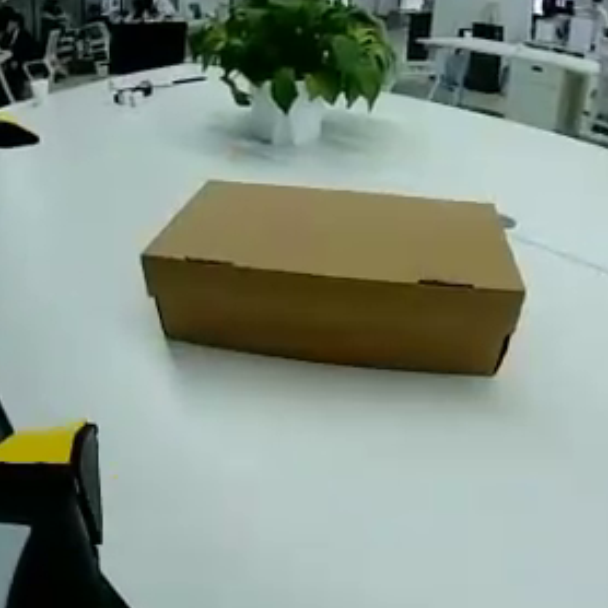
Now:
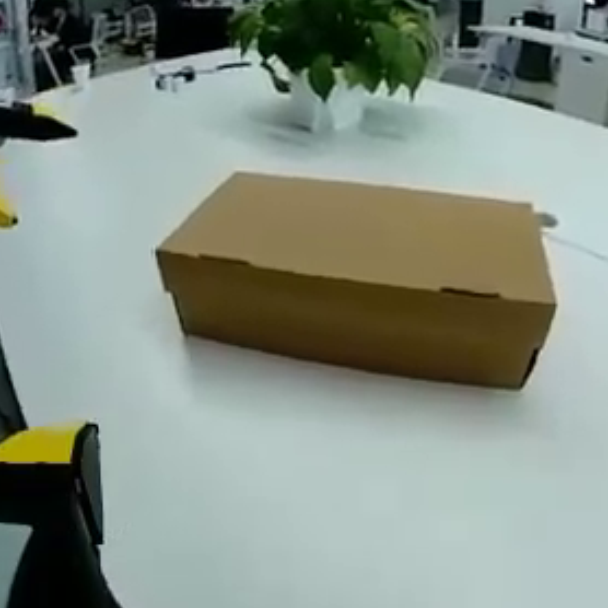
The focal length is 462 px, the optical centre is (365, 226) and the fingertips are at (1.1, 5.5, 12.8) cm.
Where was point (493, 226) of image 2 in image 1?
[460, 226]
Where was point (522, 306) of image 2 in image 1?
[495, 294]
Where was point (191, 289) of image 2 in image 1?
[174, 293]
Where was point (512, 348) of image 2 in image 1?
[485, 336]
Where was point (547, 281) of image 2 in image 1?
[516, 273]
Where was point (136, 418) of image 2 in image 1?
[127, 419]
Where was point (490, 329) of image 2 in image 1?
[464, 318]
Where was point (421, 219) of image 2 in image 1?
[392, 220]
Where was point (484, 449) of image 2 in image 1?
[465, 433]
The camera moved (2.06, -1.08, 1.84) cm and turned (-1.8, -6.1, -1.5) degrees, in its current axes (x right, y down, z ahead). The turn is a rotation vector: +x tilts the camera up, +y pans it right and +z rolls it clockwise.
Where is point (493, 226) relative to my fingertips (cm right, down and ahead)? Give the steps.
In image 1: (460, 226)
Lens distortion: too large to triangulate
Estimated depth ≈ 37.4 cm
Right of the camera ≈ 10.6 cm
Down from the camera ≈ 0.0 cm
Offset = (right, down, depth) - fingertips = (10.6, 0.0, 37.4) - (1.1, 5.5, 12.8) = (9.5, -5.5, 24.6) cm
Would the fingertips close on that exact spot? no
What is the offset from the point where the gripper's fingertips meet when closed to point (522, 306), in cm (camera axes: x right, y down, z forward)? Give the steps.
In image 1: (495, 294)
Lens distortion: too large to triangulate
Estimated depth ≈ 29.0 cm
Right of the camera ≈ 10.4 cm
Down from the camera ≈ 5.3 cm
Offset = (right, down, depth) - fingertips = (10.4, 5.3, 29.0) - (1.1, 5.5, 12.8) = (9.3, -0.2, 16.2) cm
Would the fingertips close on that exact spot? no
